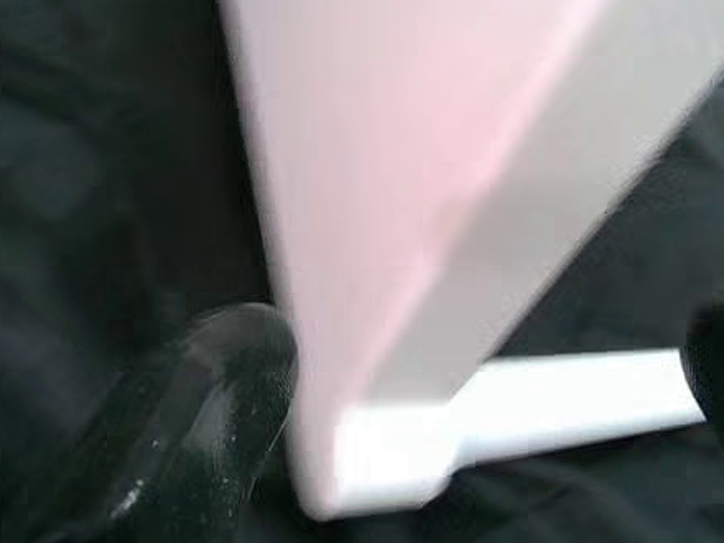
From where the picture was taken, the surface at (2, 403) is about 220 mm away.
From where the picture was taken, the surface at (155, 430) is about 68 mm away.
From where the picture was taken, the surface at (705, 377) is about 93 mm away.
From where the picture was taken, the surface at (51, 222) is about 258 mm away.
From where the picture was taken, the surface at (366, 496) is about 194 mm away.
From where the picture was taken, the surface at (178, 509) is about 69 mm away.
